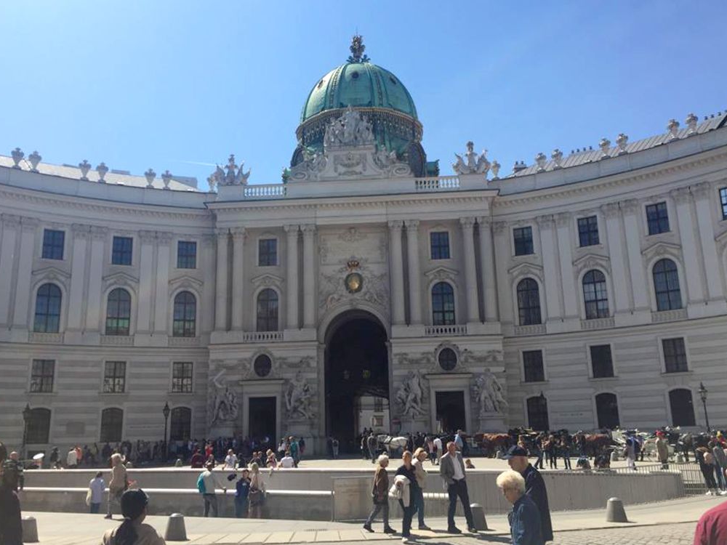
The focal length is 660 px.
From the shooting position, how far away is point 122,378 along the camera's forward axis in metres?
45.8

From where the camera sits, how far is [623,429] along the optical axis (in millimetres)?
41437

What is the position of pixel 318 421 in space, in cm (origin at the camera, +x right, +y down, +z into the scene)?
(-305, 1018, 4467)

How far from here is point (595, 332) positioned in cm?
4450

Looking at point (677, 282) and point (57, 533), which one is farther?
point (677, 282)

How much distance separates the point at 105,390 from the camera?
148ft

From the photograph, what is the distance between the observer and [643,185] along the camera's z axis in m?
44.4

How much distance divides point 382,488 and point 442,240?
34.6m

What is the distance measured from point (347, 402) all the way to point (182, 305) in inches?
653

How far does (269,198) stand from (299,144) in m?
14.5

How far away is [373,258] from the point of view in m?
48.7

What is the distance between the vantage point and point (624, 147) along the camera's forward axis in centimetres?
4792

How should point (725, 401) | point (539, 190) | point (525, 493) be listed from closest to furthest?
point (525, 493) < point (725, 401) < point (539, 190)

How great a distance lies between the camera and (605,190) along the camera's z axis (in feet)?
150

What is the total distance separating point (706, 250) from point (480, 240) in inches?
573

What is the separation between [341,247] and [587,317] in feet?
59.8

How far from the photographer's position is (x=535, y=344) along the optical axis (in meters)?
46.1

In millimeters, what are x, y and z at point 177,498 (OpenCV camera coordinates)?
(-6208, 7512, 21794)

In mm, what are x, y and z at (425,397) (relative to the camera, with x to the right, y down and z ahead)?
(4174, 8423, 44087)

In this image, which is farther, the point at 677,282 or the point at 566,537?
the point at 677,282

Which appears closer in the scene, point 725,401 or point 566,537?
point 566,537

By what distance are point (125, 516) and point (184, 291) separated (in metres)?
44.1

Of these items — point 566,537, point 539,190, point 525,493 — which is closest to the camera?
point 525,493
